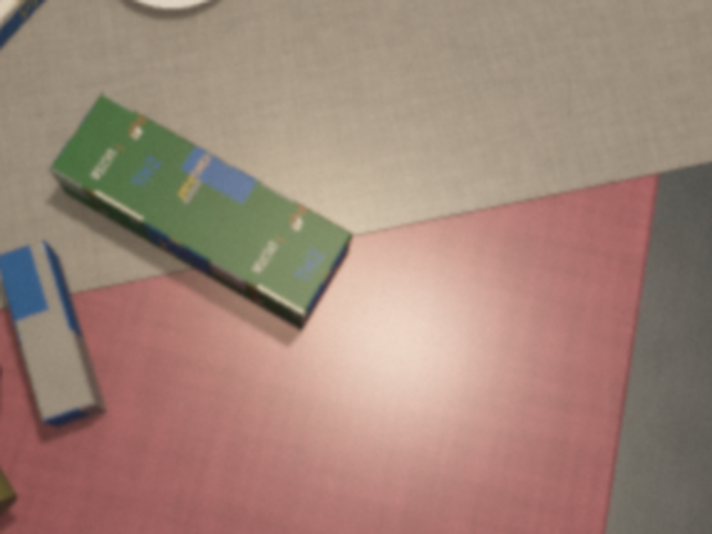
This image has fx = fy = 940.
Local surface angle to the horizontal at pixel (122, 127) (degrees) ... 0
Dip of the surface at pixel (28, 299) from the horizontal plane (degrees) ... 0
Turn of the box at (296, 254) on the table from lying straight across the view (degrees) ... 30
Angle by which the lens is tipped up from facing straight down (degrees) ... 15
